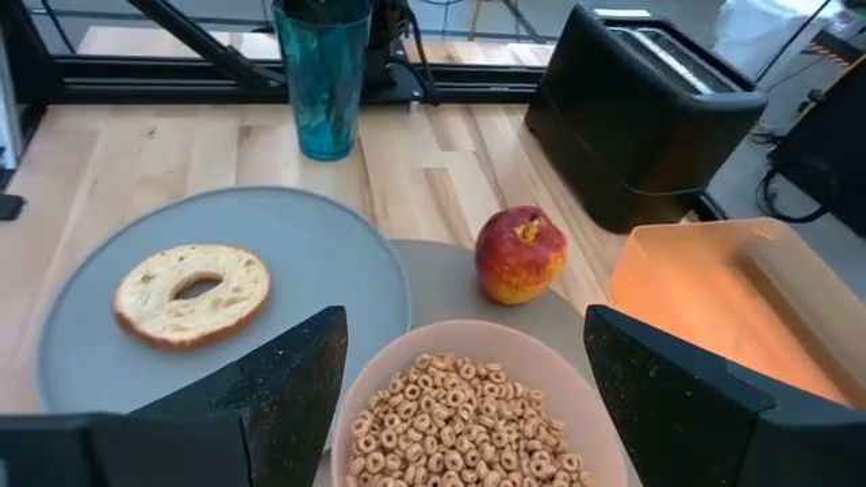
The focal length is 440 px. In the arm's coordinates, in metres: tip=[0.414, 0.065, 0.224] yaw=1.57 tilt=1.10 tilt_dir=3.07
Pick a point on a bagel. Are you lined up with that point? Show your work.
Bagel: at (176, 322)
Spot straight below the gripper: below the picture
Gap right in the picture ≈ -0.169 m
Gap up in the picture ≈ 0.114 m
Picture right, in the arm's axes = (cos(yaw), sin(yaw)) = (cos(1.57), sin(1.57)) = (0.001, 1.000)
Picture up, in the arm's axes = (-sin(yaw), cos(yaw)) = (-1.000, 0.001)
Move = gap right × picture right + gap up × picture up = -0.169 × (0.001, 1.000) + 0.114 × (-1.000, 0.001) = (-0.114, -0.169) m
New position = tip + move = (0.414, 0.065) + (-0.114, -0.169) = (0.300, -0.104) m
Distance to move = √((-0.114)² + (-0.169)²) = 0.204 m
Lined up (within 0.02 m)? 0.204 ≥ 0.02, so no
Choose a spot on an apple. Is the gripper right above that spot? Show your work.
Apple: at (521, 245)
Spot straight below the gripper: below the picture
Gap right in the picture ≈ 0.084 m
Gap up in the picture ≈ 0.175 m
Picture right, in the arm's axes = (cos(yaw), sin(yaw)) = (cos(1.57), sin(1.57)) = (0.001, 1.000)
Picture up, in the arm's axes = (-sin(yaw), cos(yaw)) = (-1.000, 0.001)
Move = gap right × picture right + gap up × picture up = 0.084 × (0.001, 1.000) + 0.175 × (-1.000, 0.001) = (-0.175, 0.084) m
New position = tip + move = (0.414, 0.065) + (-0.175, 0.084) = (0.239, 0.149) m
Distance to move = √((-0.175)² + 0.084²) = 0.194 m
Lined up (within 0.02 m)? 0.194 ≥ 0.02, so no
